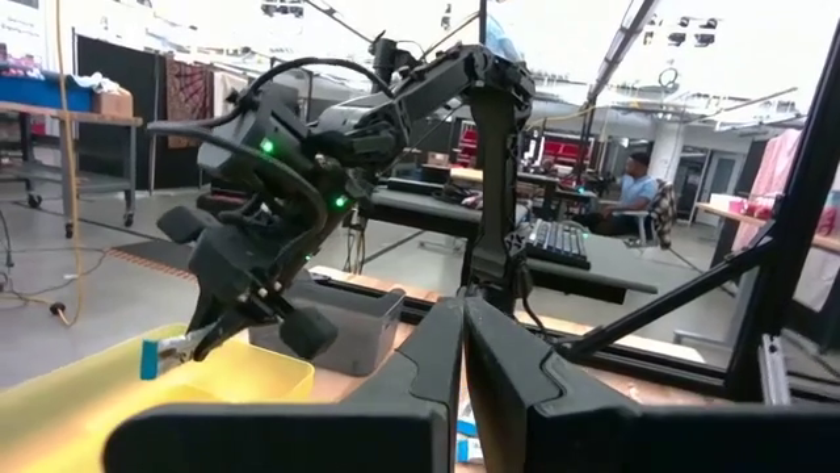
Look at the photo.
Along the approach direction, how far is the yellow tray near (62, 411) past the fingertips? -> 20.4 cm ahead.
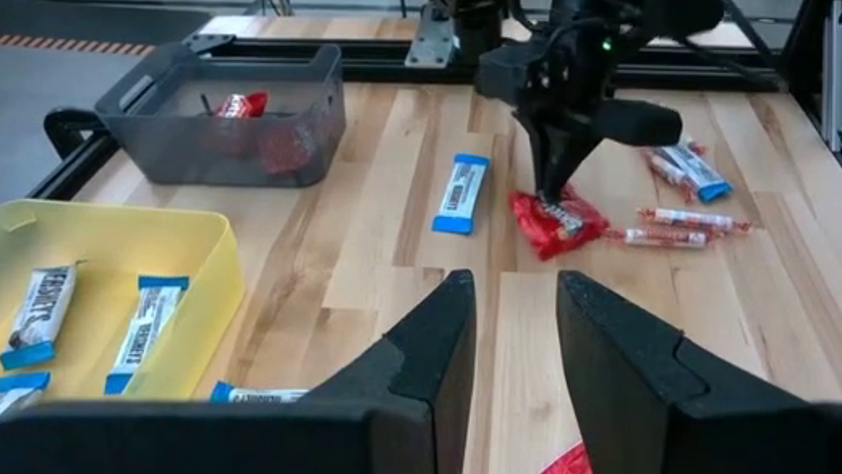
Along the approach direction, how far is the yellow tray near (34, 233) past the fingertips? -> 26.6 cm ahead.
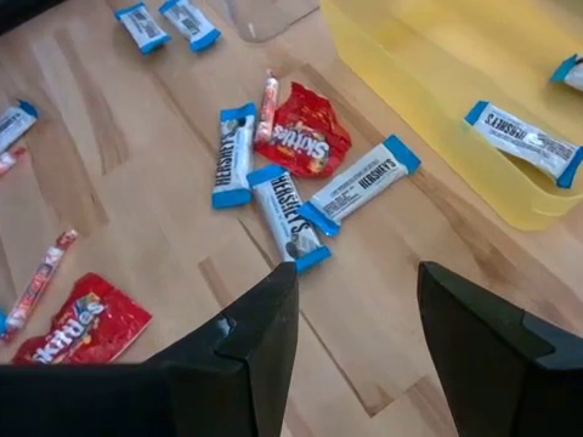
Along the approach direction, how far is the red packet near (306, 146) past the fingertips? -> 21.7 cm ahead.
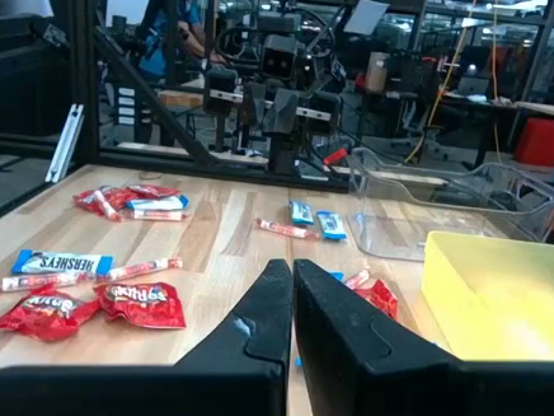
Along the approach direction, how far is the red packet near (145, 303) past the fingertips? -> 22.4 cm ahead.
